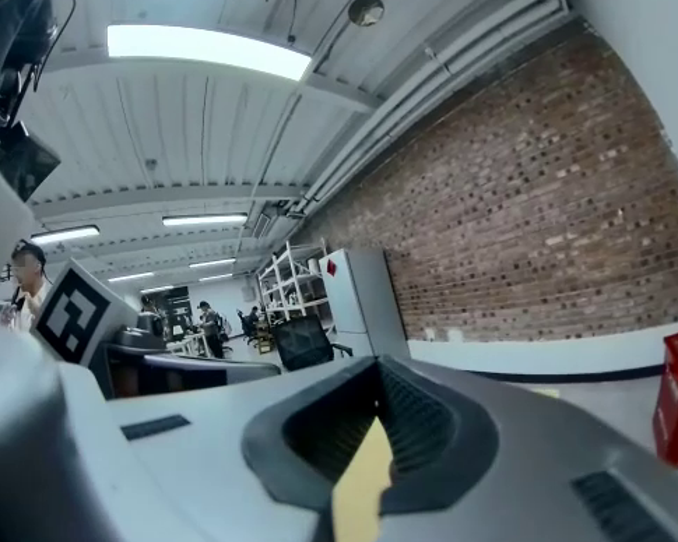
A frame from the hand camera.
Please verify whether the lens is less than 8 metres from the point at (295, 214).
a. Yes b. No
a. Yes
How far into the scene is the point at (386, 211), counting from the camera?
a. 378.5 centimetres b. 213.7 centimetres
b. 213.7 centimetres
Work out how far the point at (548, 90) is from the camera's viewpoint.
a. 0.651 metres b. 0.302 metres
a. 0.651 metres
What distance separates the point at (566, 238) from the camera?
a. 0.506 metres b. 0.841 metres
b. 0.841 metres
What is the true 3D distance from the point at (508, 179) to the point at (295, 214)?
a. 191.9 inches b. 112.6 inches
b. 112.6 inches
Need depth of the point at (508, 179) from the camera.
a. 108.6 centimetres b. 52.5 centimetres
a. 108.6 centimetres
